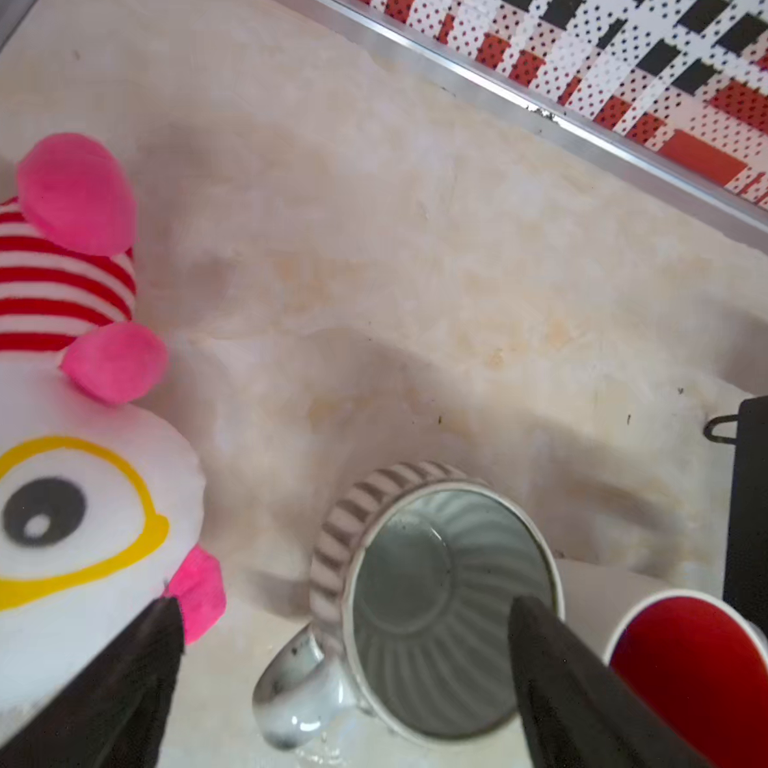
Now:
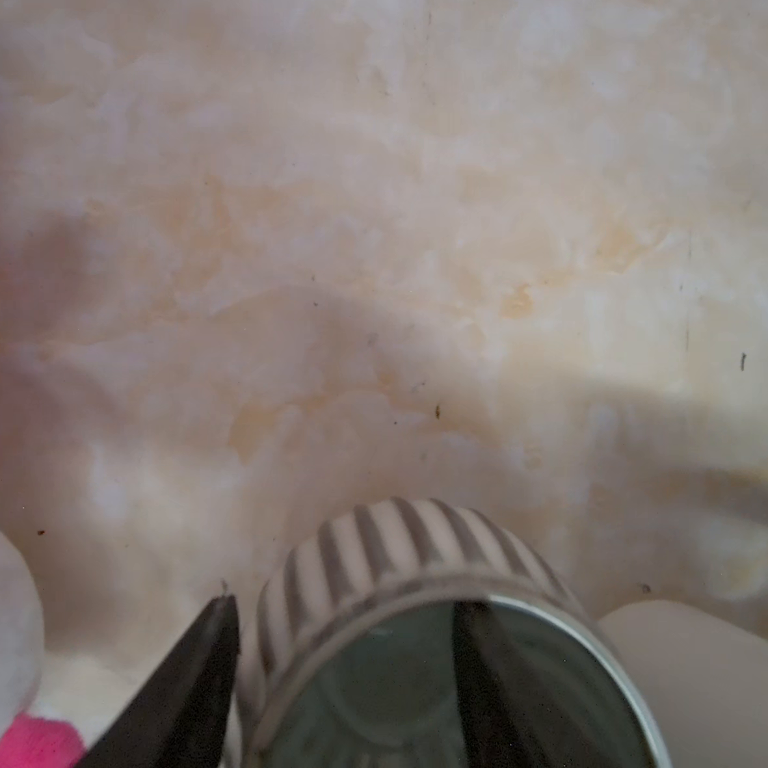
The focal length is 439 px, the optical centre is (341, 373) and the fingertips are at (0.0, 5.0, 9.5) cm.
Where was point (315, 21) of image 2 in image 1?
[387, 166]
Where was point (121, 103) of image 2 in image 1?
[261, 194]
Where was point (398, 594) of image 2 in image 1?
[435, 483]
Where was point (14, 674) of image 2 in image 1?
[198, 517]
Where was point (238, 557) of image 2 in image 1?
[303, 493]
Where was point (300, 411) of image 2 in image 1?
[352, 405]
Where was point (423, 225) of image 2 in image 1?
[441, 302]
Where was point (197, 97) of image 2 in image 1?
[310, 199]
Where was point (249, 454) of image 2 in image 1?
[318, 427]
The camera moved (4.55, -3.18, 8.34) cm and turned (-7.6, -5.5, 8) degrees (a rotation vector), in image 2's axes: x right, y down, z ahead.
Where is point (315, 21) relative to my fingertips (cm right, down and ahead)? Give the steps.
Match in image 1: (387, 166)
Lens distortion: small
Without the rotation = (387, 166) rotated by (7.6, 5.5, -8) degrees = (399, 79)
Parallax in x = 399 - 315 = 84 px
Pixels from centre = 399 - 341 = 58 px
Depth = (focal length * move right - pixels from centre * move ahead) / parallax = (439 * 4.55 - 58 * 8.34) / 84 = (1997.45 - 483.72) / 84 = 1513.73 / 84 = 18.0 cm
Right of the camera ≈ -1.1 cm
Down from the camera ≈ -13.5 cm
From the fingertips = (right, down, depth) - fingertips = (-1.1, -13.5, 18.0) - (0.0, 5.0, 9.5) = (-1.1, -18.5, 8.5) cm
Between the fingers? no
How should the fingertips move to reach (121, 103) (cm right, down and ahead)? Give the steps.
Match in image 1: (261, 194)
Lens distortion: small
Without the rotation = (261, 194) rotated by (7.6, 5.5, -8) degrees = (271, 136)
Parallax in x = 271 - 121 = 150 px
Pixels from centre = 271 - 341 = -70 px
Depth = (focal length * move right - pixels from centre * move ahead) / parallax = (439 * 4.55 - (-70) * 8.34) / 150 = (1997.45 - (-583.8)) / 150 = 2581.25 / 150 = 17.2 cm
Right of the camera ≈ -8.7 cm
Down from the camera ≈ -9.9 cm
From the fingertips = (right, down, depth) - fingertips = (-8.7, -9.9, 17.2) - (0.0, 5.0, 9.5) = (-8.7, -14.9, 7.7) cm
Between the fingers? no
